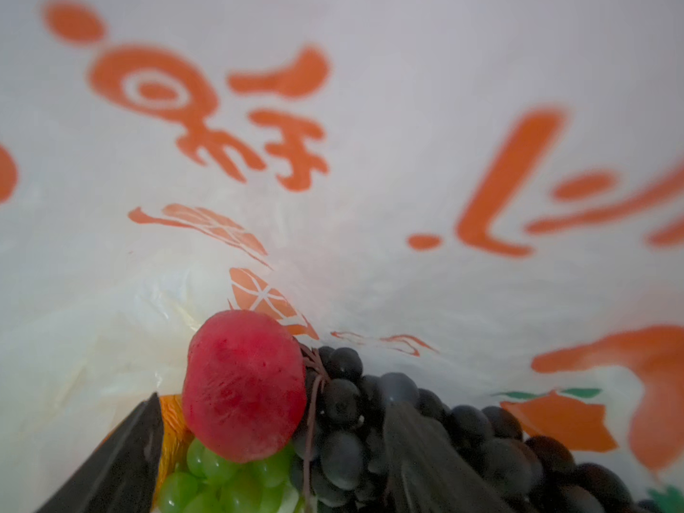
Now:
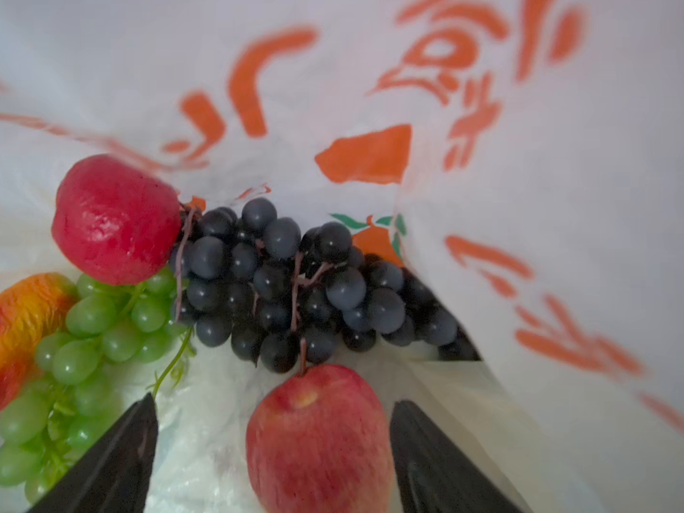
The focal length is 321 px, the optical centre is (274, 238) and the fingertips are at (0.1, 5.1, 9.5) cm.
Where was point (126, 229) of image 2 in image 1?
[255, 408]
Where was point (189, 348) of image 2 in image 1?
[305, 509]
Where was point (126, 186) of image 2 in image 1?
[258, 357]
